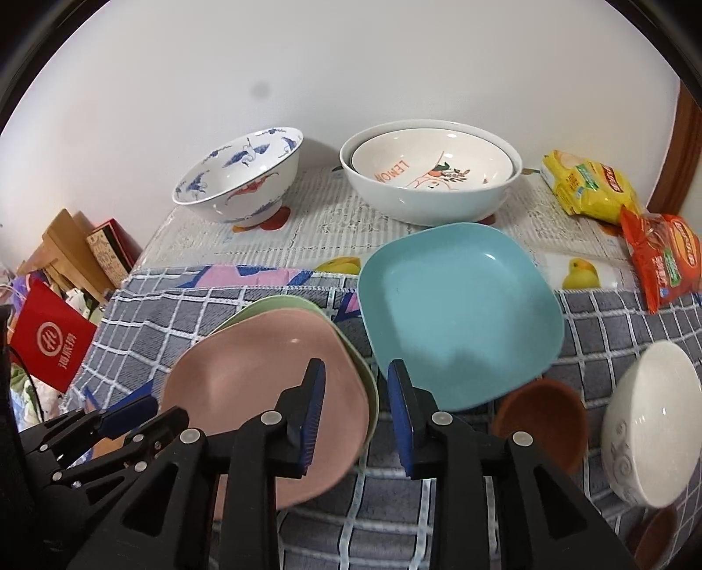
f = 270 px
The camera's distance to point <197, 108> comes out to 296 millimeters.
The camera depth at point <559, 442> is 120 millimeters.
Measured from the camera, point <299, 219> is 312 millimeters away.
